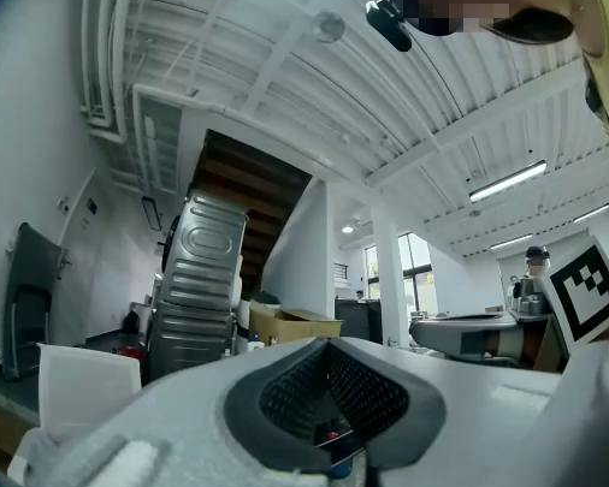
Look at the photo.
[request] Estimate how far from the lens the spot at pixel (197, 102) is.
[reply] 1.16 metres
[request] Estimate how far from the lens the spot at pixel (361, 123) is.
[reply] 1.58 metres
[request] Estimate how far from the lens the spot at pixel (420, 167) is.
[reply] 1.96 metres
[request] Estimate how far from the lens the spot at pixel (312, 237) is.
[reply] 2.04 metres
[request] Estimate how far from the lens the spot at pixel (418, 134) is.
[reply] 1.54 metres
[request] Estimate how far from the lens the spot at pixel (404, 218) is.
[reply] 2.71 metres
